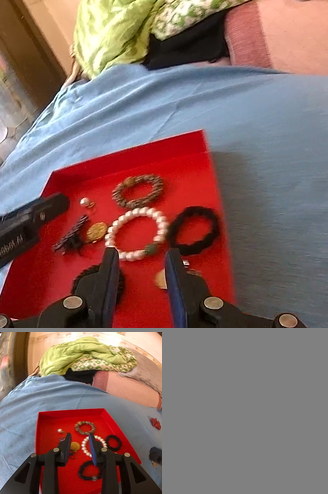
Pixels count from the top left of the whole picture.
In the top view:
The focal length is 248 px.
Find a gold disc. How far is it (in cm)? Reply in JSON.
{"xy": [96, 231], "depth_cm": 28.5}
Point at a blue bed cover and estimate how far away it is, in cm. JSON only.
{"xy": [326, 155], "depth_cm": 23.4}
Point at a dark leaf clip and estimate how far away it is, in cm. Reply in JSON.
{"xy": [72, 237], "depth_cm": 28.2}
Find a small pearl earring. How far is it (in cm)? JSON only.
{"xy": [86, 201], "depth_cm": 32.7}
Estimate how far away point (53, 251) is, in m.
0.278
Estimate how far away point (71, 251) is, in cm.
28.2
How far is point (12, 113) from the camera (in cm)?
96.7
